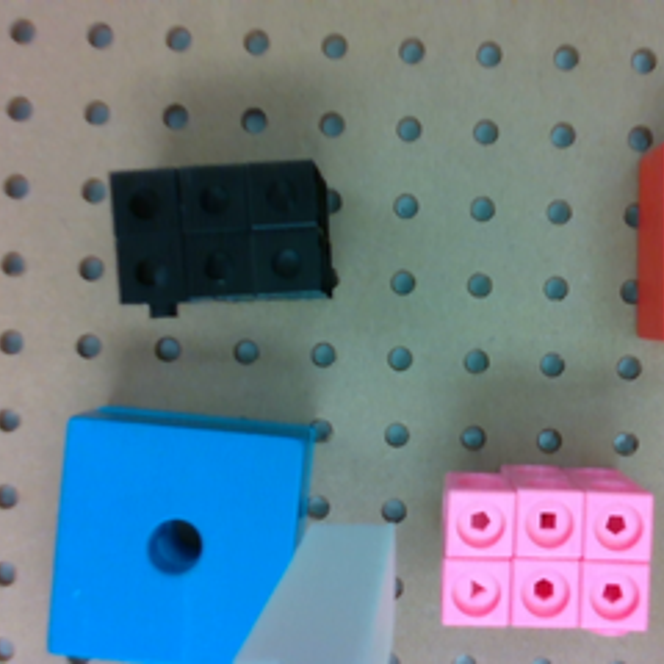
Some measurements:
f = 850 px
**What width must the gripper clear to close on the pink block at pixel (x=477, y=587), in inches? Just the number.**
0.7

